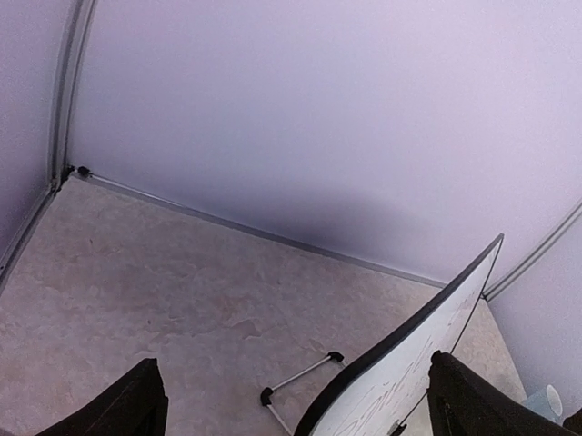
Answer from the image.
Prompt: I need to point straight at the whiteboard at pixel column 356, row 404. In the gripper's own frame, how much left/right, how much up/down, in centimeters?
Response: 2.9 centimeters to the right / 4.8 centimeters down

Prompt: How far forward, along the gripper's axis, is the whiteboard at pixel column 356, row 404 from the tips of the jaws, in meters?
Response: 0.016 meters

